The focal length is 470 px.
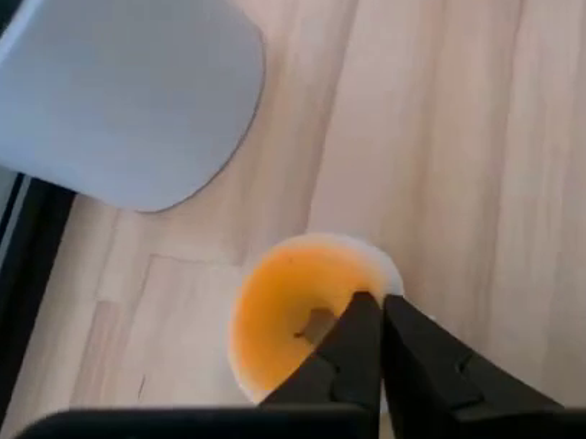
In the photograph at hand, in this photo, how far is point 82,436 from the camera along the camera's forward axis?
3.6 cm

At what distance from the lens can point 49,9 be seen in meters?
0.116

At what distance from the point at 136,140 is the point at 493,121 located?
0.105m

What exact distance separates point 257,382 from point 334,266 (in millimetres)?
34

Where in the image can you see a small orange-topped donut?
[284,314]

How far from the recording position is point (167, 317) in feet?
0.519

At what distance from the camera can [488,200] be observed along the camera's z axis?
109 mm

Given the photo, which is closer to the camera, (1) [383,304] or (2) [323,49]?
(1) [383,304]

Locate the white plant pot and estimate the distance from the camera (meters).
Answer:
(89, 92), 0.133 meters

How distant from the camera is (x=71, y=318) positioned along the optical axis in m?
0.188

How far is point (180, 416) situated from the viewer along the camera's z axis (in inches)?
1.43

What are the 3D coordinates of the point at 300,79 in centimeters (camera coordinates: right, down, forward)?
(0.3, -4.6, 15.6)

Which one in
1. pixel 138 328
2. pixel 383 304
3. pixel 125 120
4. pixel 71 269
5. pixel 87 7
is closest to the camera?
pixel 383 304

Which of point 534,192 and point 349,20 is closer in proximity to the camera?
point 534,192

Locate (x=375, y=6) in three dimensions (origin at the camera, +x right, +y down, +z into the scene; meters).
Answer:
(0.026, -0.067, 0.147)

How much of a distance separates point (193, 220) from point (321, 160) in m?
0.052

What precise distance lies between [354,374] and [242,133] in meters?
0.114

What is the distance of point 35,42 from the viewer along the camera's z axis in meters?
0.118

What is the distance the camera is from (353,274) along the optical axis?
0.111m
